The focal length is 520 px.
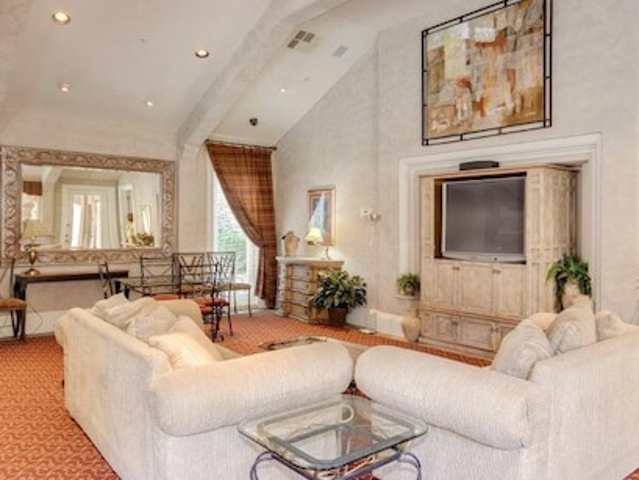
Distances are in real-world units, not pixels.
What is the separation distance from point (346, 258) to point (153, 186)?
117 inches

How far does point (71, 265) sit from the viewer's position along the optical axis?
7382mm

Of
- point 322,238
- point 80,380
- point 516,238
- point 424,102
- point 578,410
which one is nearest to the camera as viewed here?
point 578,410

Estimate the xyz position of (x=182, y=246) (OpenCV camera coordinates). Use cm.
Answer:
(-199, 9, 806)

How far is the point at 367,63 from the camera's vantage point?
7.15m

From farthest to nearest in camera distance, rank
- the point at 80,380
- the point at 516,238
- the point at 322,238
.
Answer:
the point at 322,238 → the point at 516,238 → the point at 80,380

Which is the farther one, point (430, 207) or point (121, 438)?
point (430, 207)

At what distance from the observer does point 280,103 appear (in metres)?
8.02

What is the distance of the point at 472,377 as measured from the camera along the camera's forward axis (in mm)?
2267

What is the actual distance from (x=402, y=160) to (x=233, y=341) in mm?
3038

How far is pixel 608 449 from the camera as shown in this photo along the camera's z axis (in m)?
2.54

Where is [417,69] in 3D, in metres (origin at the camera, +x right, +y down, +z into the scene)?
(1.20, -2.06, 6.16)

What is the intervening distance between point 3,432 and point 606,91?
17.6 ft

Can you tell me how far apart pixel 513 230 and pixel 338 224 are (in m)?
3.11

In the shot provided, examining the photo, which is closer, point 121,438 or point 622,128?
point 121,438

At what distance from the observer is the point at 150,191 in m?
7.90

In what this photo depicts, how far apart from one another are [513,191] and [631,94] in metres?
1.39

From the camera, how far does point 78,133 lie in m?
7.38

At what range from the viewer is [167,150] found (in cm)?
802

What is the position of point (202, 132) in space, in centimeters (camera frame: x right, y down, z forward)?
(-161, -152, 755)

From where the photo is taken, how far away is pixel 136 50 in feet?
20.3

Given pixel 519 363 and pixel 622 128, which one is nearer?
pixel 519 363

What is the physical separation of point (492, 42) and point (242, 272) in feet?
17.8
